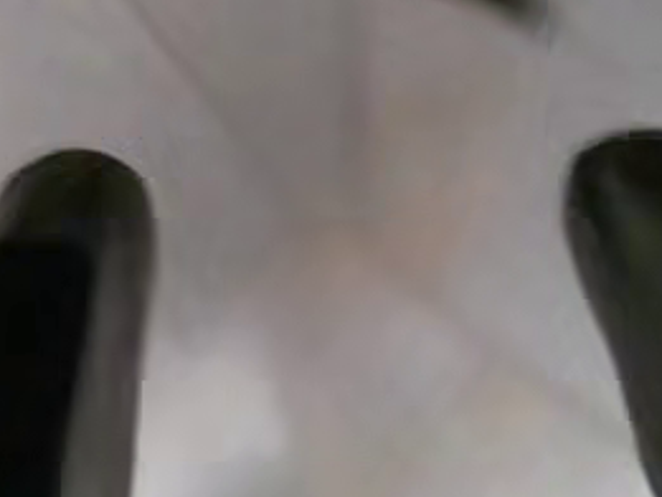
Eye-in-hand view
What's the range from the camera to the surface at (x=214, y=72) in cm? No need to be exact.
Approx. 65 centimetres.
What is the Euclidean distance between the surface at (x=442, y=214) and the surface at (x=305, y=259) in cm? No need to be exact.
Approx. 9 centimetres.
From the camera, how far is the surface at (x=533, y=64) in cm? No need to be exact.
Approx. 68 centimetres.
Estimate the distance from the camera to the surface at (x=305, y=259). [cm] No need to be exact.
Approx. 65 centimetres.
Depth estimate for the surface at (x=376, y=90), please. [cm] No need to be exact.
Approx. 66 centimetres.
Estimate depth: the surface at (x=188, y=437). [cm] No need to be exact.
Approx. 64 centimetres.
